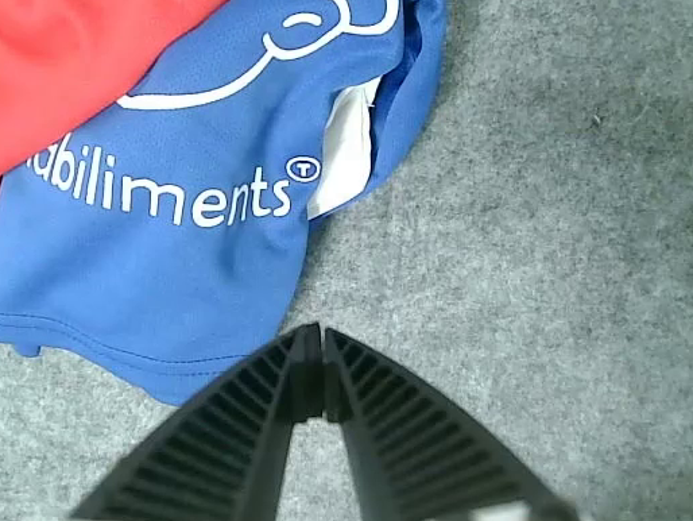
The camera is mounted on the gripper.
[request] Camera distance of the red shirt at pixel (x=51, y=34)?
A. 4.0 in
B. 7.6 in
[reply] B
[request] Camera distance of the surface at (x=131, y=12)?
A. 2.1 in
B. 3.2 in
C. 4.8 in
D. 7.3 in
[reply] D
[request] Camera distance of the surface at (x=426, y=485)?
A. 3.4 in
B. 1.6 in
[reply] A
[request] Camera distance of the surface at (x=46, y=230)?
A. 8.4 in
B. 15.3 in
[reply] A
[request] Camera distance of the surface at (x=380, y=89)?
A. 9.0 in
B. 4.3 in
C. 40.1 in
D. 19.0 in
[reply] A
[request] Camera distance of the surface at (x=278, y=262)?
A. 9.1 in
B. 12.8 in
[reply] A
